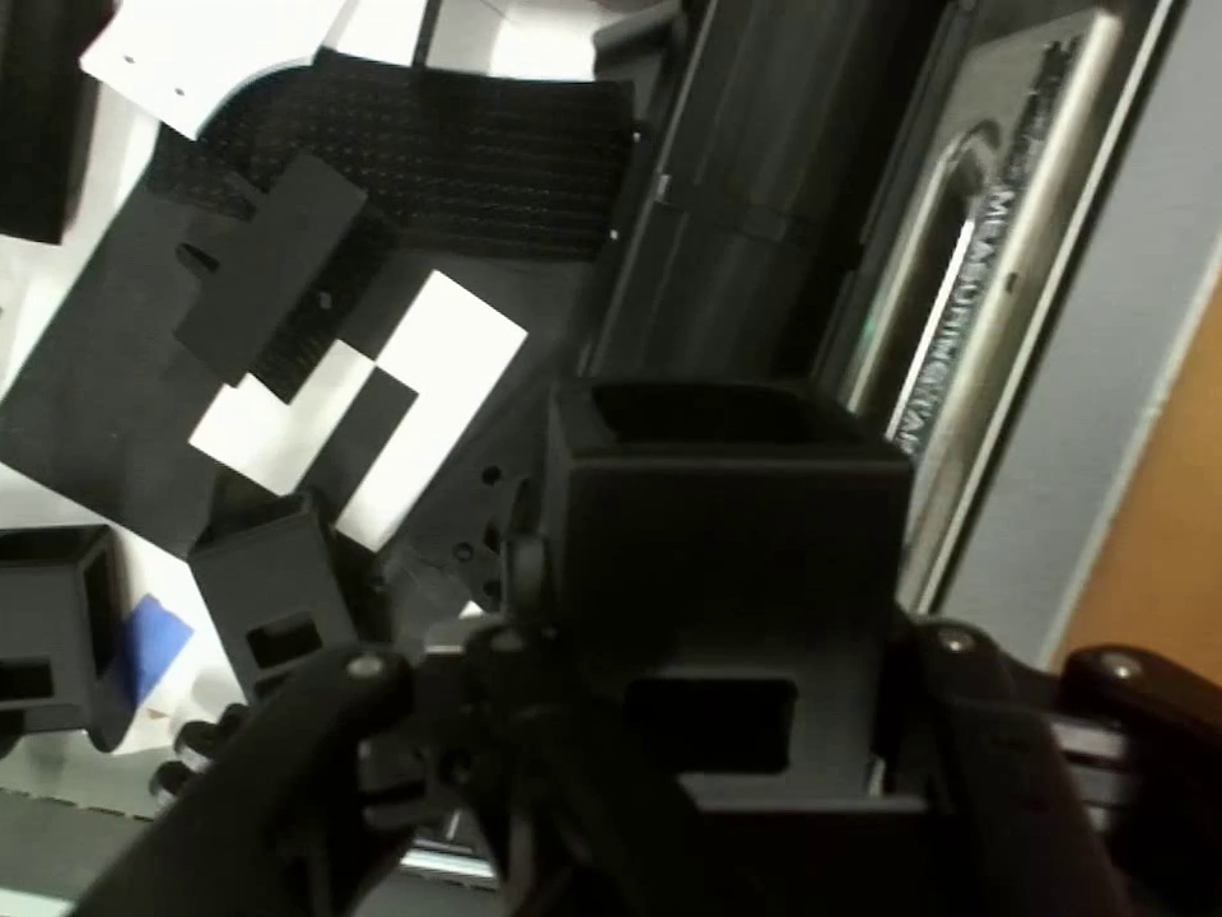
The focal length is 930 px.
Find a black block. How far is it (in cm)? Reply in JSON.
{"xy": [27, 587], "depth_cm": 30.7}
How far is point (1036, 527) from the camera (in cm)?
19.8
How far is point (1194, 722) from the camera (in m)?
0.107
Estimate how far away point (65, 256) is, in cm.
33.2
